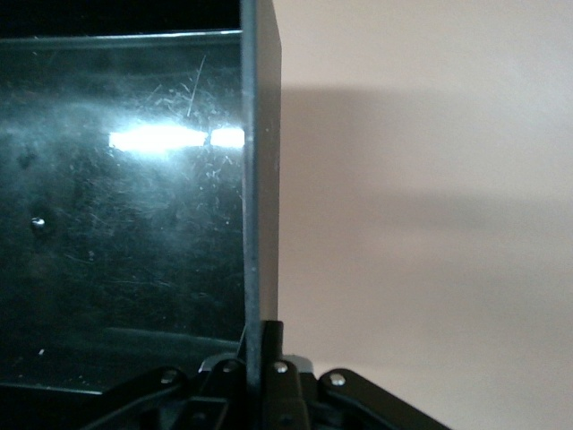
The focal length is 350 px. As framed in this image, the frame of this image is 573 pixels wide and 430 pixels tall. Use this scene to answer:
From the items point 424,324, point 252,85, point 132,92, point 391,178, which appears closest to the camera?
point 252,85

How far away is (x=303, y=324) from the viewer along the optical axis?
1.122ft

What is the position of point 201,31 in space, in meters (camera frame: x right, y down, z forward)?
(-0.049, -0.103, 0.192)

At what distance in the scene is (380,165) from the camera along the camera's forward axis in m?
0.300

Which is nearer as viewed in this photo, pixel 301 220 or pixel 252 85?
pixel 252 85

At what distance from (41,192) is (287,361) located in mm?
198

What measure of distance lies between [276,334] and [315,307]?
0.656 feet

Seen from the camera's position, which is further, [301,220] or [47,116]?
[301,220]

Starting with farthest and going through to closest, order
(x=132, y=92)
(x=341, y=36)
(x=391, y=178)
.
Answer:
(x=391, y=178), (x=341, y=36), (x=132, y=92)

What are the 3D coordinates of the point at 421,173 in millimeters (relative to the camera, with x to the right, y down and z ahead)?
(114, -37, 299)

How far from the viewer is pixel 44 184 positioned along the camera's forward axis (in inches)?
8.64

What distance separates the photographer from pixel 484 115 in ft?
0.930

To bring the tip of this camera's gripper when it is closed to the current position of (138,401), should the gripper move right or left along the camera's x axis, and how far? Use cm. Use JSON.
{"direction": "left", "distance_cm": 3.3}

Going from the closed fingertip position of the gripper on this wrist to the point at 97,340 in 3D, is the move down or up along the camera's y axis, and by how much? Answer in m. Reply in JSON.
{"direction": "down", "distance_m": 0.026}

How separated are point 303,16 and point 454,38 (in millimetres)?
121

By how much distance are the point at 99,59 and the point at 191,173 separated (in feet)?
0.276

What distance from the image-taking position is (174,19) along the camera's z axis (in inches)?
7.11

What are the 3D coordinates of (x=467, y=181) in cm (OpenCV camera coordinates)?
(15.4, -3.0, 29.7)

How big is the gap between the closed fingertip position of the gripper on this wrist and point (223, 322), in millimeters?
70

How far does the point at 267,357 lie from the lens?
124mm

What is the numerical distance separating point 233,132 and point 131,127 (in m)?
0.062

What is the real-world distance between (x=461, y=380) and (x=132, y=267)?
327 millimetres

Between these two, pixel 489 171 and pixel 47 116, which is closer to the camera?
pixel 47 116

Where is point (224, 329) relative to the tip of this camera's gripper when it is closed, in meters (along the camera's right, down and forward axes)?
(-0.031, 0.014, 0.063)

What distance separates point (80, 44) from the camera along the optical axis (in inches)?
7.89

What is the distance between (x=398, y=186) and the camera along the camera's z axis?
11.93 inches

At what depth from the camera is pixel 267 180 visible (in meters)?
0.125
